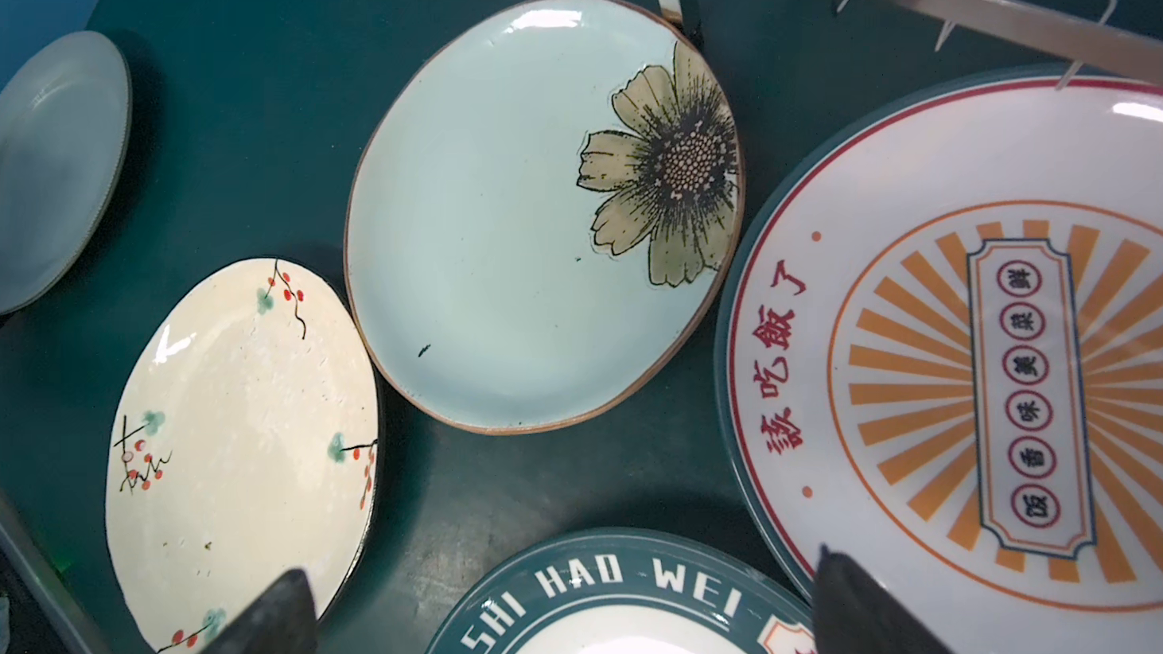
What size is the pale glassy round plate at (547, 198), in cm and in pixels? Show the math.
Actual span ~ 19.8 cm
Opposite edges: (405, 396), (681, 36)
Apparent span = sqrt((681 - 405)**2 + (396 - 36)**2) = 454 px
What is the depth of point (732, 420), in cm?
19.7
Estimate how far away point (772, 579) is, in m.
0.20
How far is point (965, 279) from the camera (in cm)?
19.4
